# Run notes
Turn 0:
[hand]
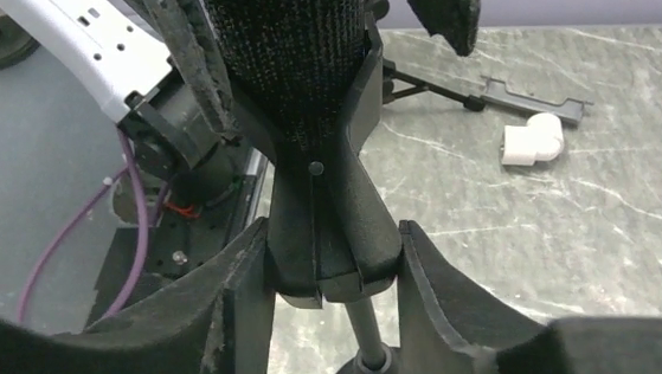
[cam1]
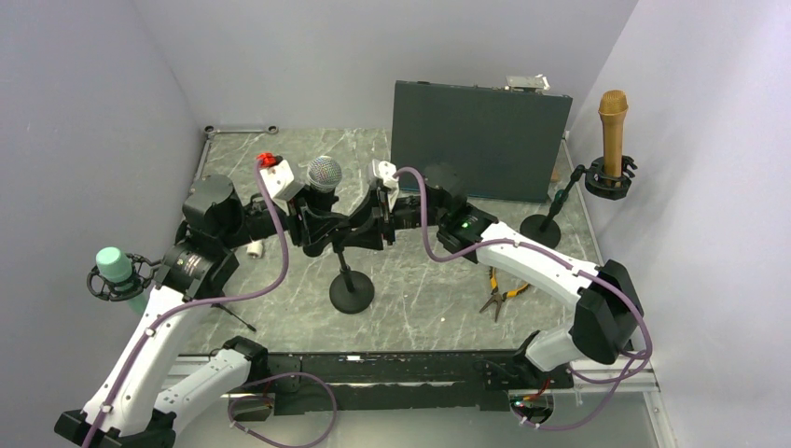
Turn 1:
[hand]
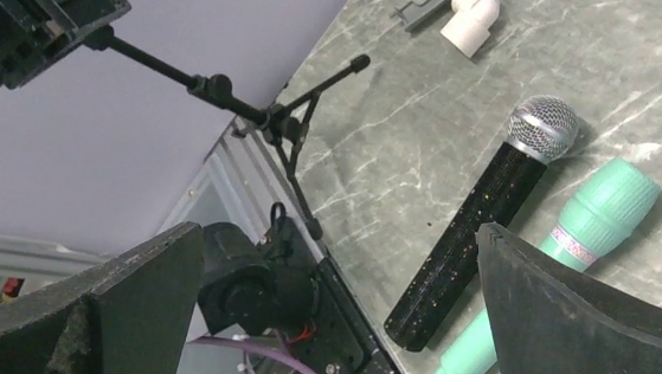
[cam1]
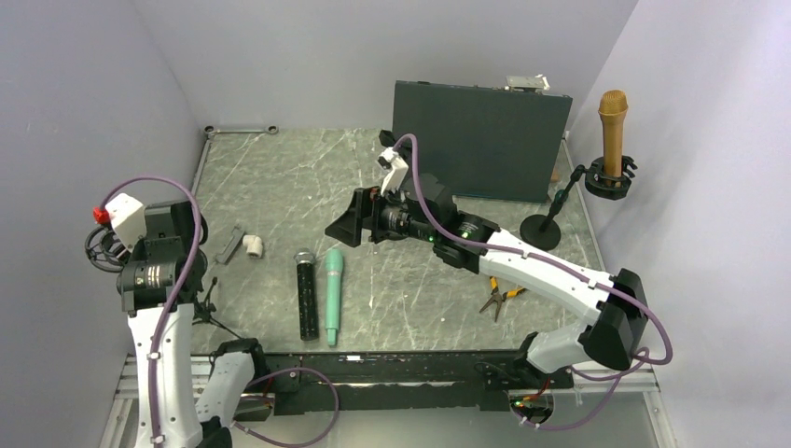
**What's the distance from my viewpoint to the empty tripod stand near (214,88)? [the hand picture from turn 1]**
0.450 m.

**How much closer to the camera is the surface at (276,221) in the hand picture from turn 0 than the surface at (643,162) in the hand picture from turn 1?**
0.224 m.

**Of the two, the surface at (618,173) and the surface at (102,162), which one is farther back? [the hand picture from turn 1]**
The surface at (102,162).

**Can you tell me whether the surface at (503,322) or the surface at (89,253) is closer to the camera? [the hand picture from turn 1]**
The surface at (503,322).

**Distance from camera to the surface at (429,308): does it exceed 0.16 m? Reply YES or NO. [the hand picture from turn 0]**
NO.

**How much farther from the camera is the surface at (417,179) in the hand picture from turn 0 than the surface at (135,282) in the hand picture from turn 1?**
0.397 m.

